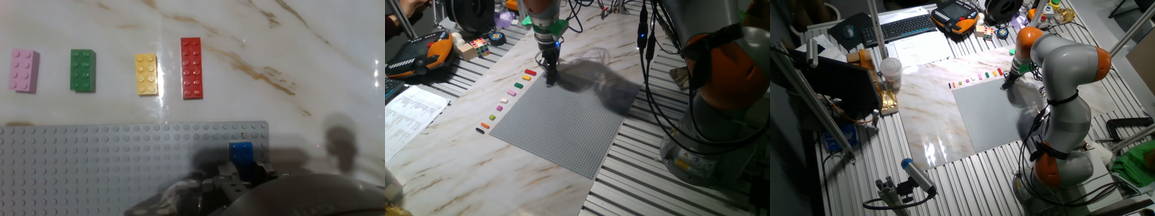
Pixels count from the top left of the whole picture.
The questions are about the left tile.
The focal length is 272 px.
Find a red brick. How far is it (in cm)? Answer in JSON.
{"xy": [192, 59], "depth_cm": 21.9}
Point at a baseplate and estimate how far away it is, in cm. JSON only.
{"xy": [90, 162], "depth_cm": 21.4}
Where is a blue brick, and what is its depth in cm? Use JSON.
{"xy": [242, 153], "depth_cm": 19.6}
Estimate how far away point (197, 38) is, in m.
0.217
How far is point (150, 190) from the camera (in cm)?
21.6
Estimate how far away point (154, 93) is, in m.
0.214
